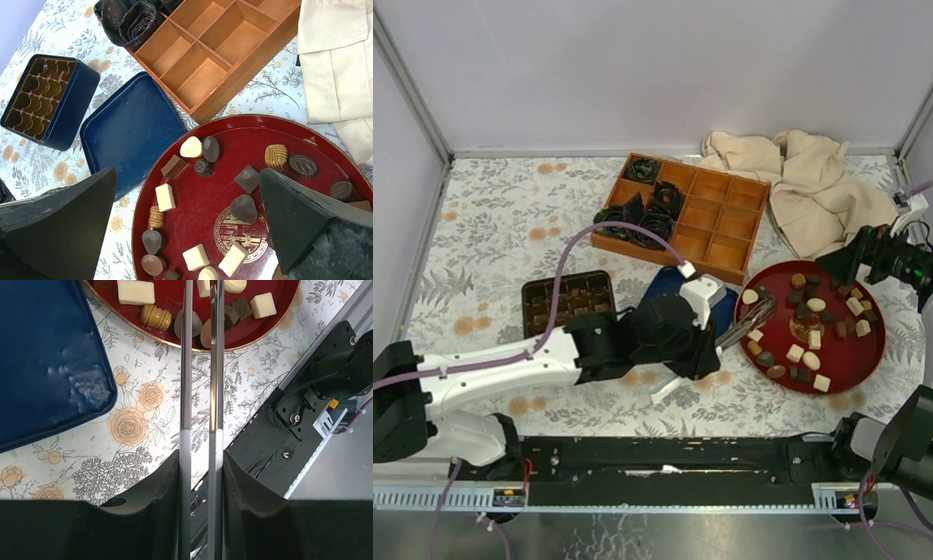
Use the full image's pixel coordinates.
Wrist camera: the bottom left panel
Identify whether the flat blue lid seen at column 22, row 356 is left or right of the gripper in the image.
1: right
2: left
2: left

In the approach direction, what's the distance between the fingertips and the flat blue lid seen at column 22, row 356?
1: 11.4 cm
2: 7.8 cm
3: 16.7 cm
4: 5.3 cm
1: 11.4 cm

